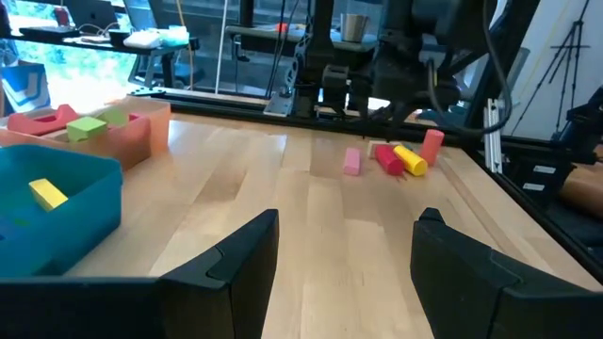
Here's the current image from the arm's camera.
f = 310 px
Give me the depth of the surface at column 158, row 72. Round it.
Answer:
Looking through the camera, the surface at column 158, row 72 is about 248 cm away.
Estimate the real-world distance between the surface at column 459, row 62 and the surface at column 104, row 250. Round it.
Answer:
distance from the surface at column 459, row 62 to the surface at column 104, row 250 is roughly 62 cm
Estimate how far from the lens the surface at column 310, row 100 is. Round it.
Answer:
Seen from the camera, the surface at column 310, row 100 lies at a depth of 64 cm.
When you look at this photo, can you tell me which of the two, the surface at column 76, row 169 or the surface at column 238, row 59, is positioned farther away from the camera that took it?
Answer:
Of the surface at column 76, row 169 and the surface at column 238, row 59, the camera is farther from the surface at column 238, row 59.
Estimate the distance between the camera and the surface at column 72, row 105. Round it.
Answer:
The image puts the surface at column 72, row 105 at a depth of 40 cm.
